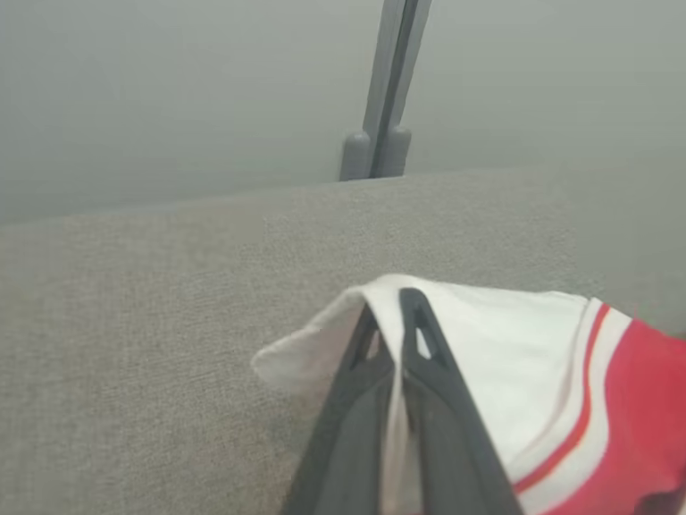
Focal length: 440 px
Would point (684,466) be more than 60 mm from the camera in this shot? yes
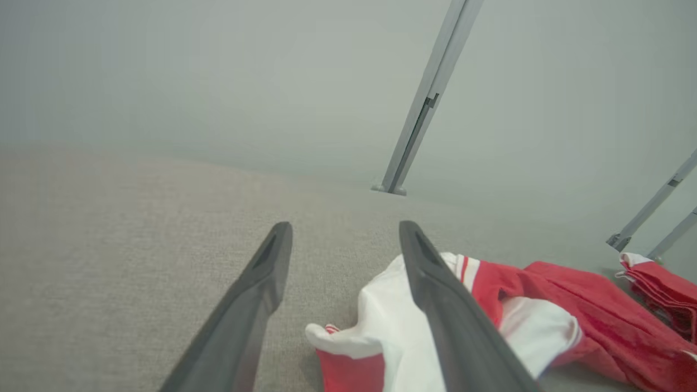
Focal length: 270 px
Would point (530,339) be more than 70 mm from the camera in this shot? yes
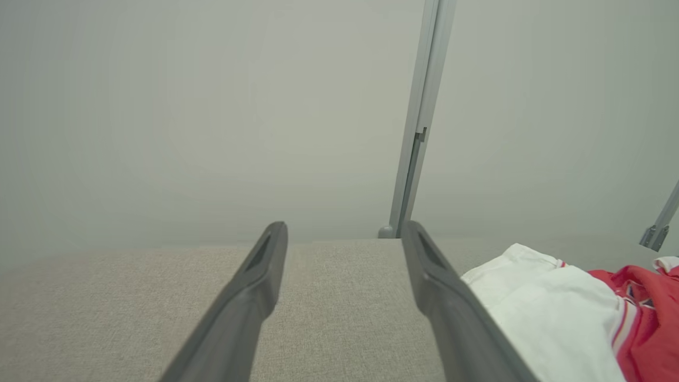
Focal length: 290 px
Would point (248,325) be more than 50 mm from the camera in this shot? yes
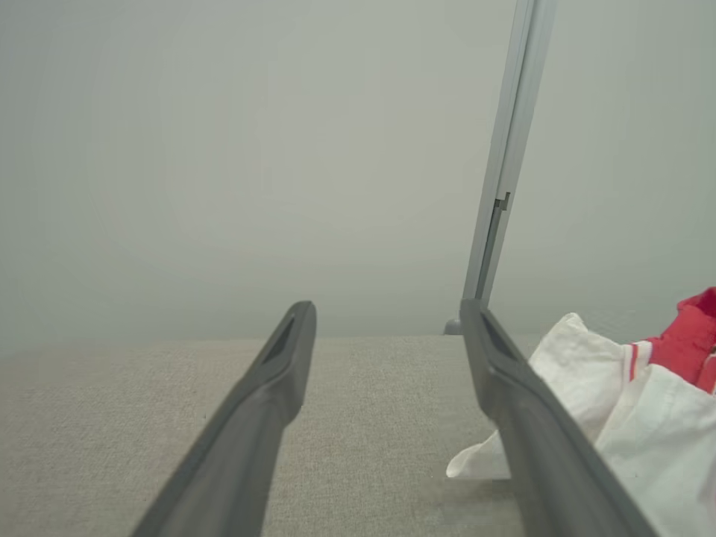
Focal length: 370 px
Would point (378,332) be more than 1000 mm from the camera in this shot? no
